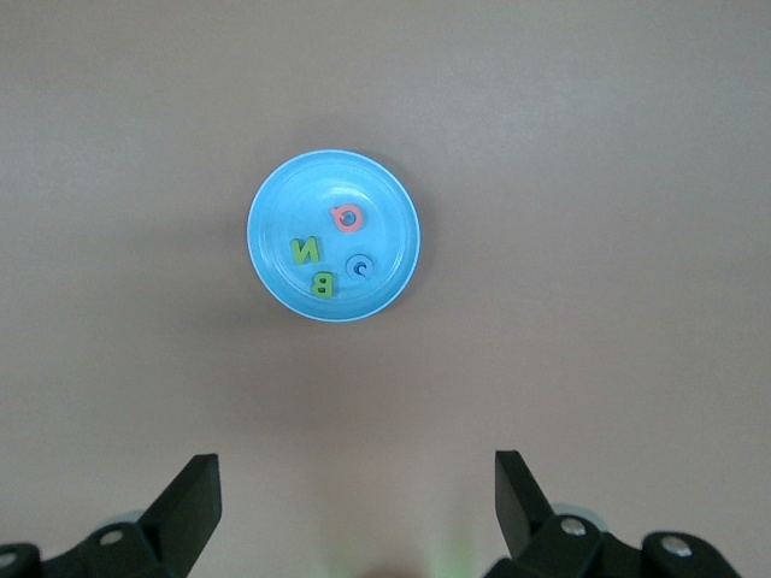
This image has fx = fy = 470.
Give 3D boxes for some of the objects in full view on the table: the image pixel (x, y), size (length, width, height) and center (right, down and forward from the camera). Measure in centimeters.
blue plate: [333, 235]; [19.3, 19.2, 2.0]; [-6.0, -6.0, 54.7] cm

